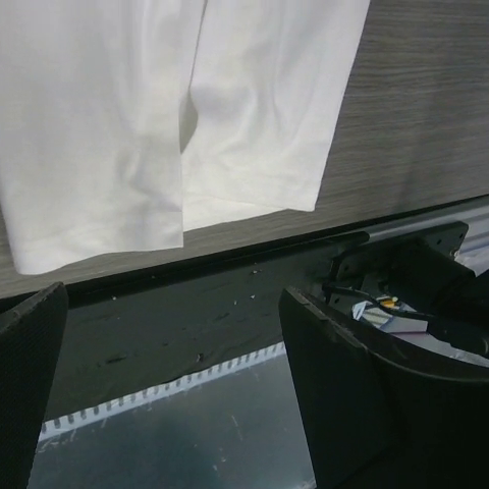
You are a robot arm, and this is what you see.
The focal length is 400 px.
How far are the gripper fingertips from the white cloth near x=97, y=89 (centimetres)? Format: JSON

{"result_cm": 12.9}

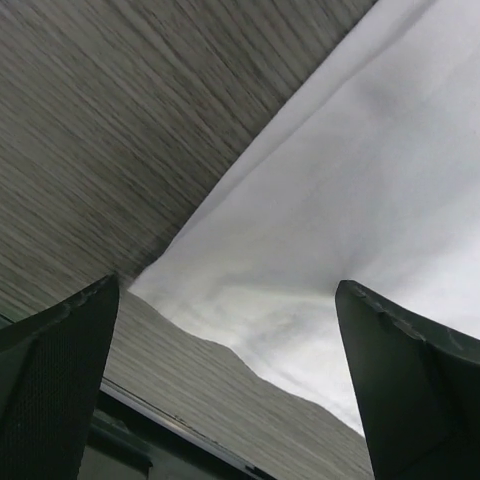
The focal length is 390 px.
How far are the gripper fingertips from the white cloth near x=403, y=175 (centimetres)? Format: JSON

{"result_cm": 7.5}

